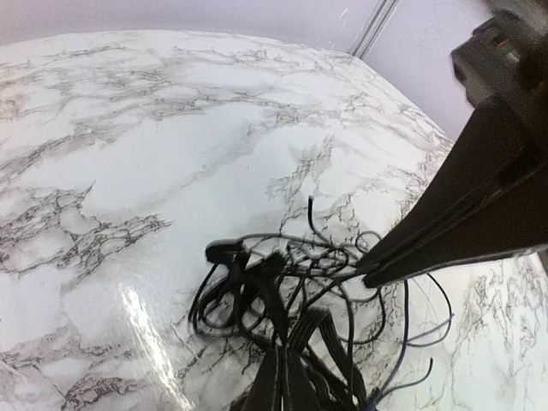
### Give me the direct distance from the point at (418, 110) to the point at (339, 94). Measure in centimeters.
24.1

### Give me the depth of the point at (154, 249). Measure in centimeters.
14.6

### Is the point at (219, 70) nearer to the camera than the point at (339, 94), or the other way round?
point at (219, 70)

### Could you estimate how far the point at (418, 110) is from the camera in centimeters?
51.7

